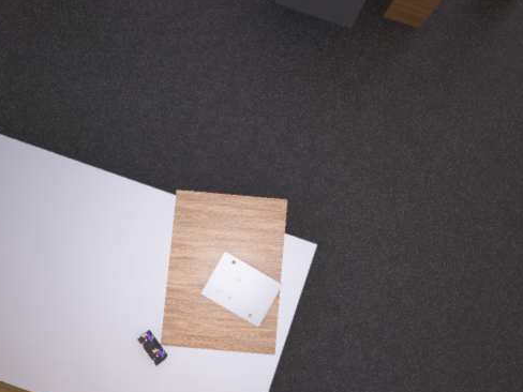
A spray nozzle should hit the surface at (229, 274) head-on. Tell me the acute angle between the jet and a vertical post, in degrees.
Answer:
0
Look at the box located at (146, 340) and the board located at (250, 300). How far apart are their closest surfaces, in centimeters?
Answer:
17.3
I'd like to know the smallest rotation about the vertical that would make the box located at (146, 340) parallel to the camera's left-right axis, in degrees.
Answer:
53
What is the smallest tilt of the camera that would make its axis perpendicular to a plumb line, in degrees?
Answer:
83
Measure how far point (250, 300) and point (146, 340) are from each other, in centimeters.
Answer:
29.4
